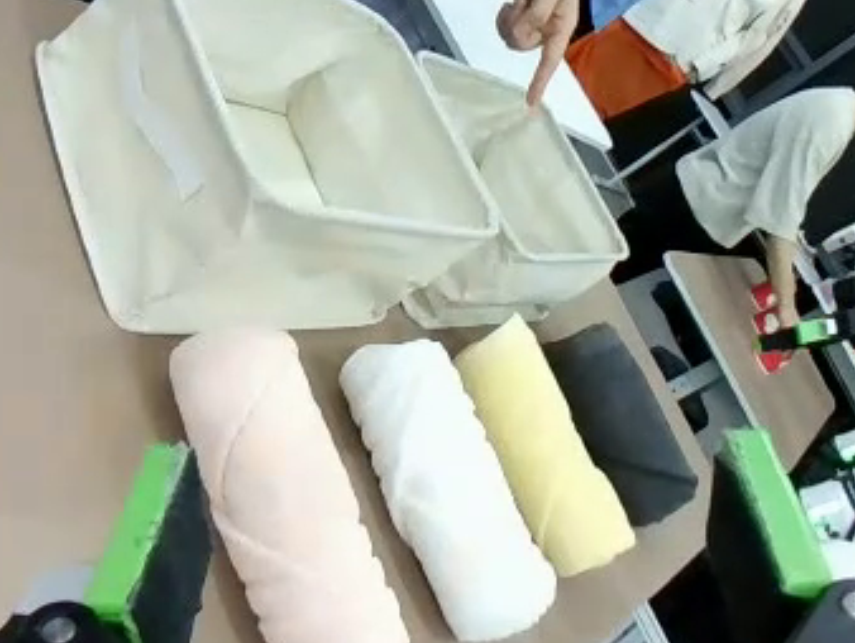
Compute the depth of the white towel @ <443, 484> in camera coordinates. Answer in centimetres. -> Maybe 57.9 centimetres.
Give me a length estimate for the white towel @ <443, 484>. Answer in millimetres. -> Approximately 215 millimetres.
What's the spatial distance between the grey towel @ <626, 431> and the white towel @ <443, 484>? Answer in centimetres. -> About 34.1 centimetres apart.
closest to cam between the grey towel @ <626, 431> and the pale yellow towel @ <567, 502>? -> The pale yellow towel sits closer.
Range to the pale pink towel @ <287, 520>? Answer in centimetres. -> Maybe 45.0 centimetres.
